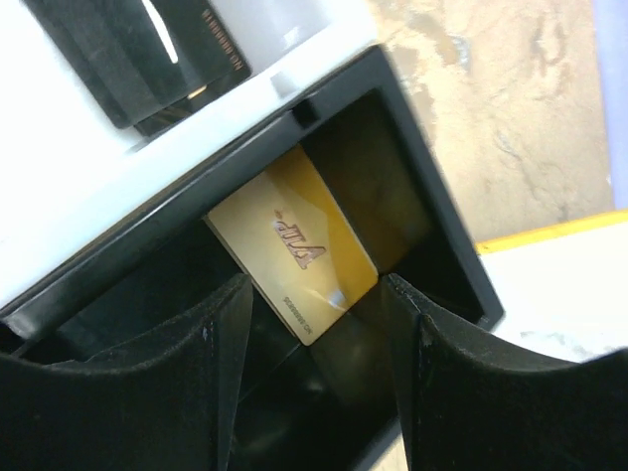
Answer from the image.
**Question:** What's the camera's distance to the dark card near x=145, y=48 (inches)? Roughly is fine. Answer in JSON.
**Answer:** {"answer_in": 6}

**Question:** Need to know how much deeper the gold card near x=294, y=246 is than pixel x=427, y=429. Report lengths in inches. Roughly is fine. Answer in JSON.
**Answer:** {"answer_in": 4}

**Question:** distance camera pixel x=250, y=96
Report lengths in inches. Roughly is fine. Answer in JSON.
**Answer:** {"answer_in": 4}

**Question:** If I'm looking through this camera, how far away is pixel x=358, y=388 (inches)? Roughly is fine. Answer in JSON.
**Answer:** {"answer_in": 7}

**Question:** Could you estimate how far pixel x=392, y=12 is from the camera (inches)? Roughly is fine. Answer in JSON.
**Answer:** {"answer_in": 8}

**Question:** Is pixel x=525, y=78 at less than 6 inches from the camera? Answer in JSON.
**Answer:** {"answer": false}

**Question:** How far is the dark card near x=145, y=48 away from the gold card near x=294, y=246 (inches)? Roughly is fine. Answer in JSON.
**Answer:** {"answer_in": 4}

